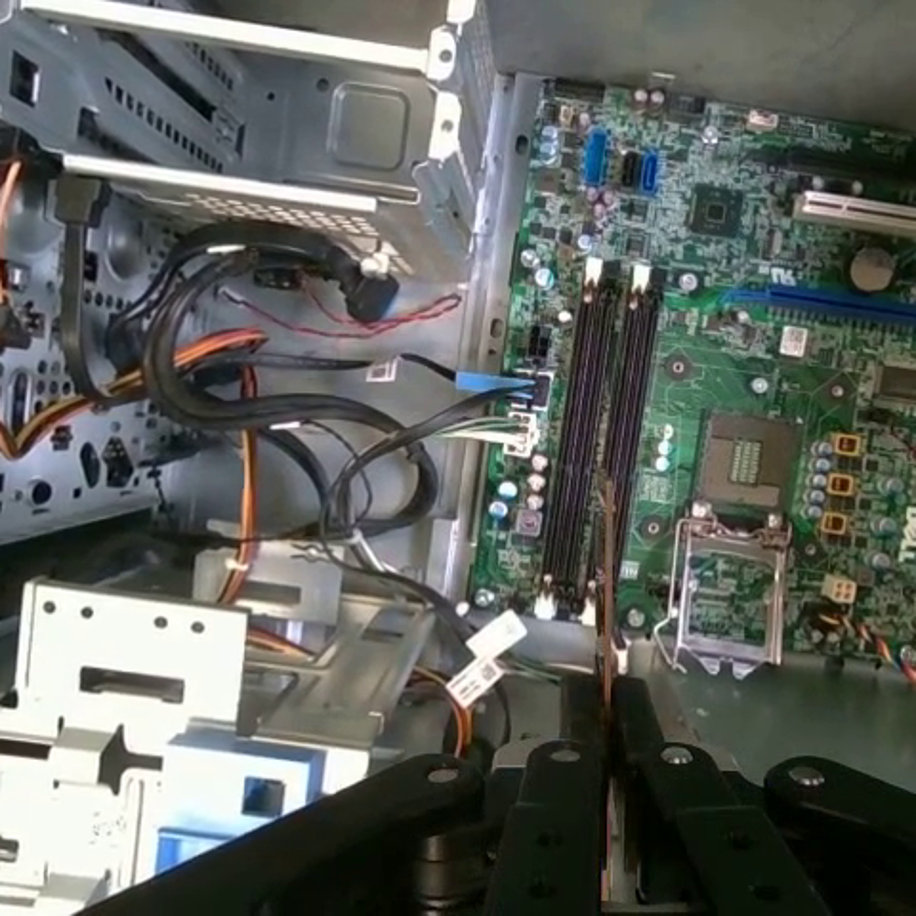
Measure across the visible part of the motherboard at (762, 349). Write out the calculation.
Real span ~ 24.9 cm
Edge pixels: (708, 668), (803, 117)
Span in pixels = sqrt((803 - 708)**2 + (668 - 117)**2) = 559 px
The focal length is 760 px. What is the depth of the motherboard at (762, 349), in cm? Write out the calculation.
Depth = focal length * real span / span in pixels = 760 * 24.9 / 559 = 33.9 cm
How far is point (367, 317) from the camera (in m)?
0.306
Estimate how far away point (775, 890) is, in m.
0.073
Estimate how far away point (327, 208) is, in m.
0.220
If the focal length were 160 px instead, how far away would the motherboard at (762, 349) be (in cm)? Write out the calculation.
Depth = focal length * real span / span in pixels = 160 * 24.9 / 559 = 7.1 cm
